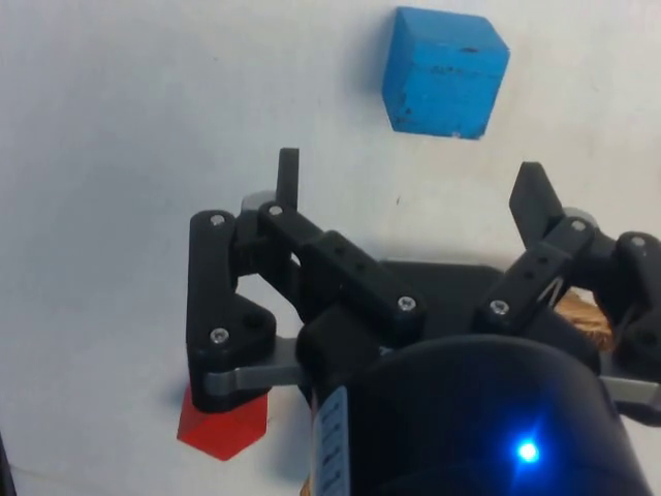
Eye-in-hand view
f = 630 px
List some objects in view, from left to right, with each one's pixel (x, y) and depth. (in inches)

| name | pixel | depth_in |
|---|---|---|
| red block | [221, 436] | 19.0 |
| blue cube | [444, 72] | 12.5 |

